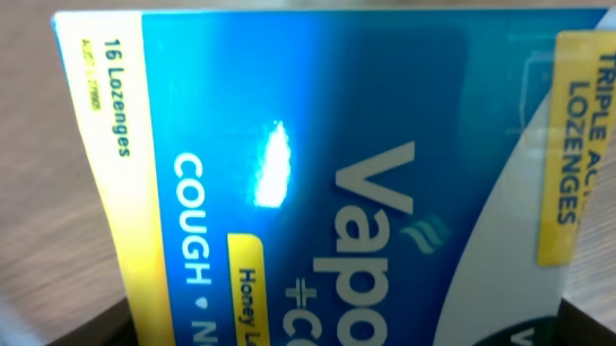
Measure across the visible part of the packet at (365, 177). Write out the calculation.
Physical size ≈ 7.7 cm
Endpoints: (95, 180), (596, 176)
Size in the image = sqrt((596 - 95)^2 + (180 - 176)^2) = 501 px
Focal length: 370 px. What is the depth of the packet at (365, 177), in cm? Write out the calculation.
Depth = focal length * physical size / size in the image = 370 * 7.7 / 501 = 5.7 cm
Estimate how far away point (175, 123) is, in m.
0.05
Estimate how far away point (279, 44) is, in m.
0.05
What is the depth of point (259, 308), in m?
0.06
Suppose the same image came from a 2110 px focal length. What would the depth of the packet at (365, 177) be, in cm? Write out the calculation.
Depth = focal length * physical size / size in the image = 2110 * 7.7 / 501 = 32.4 cm
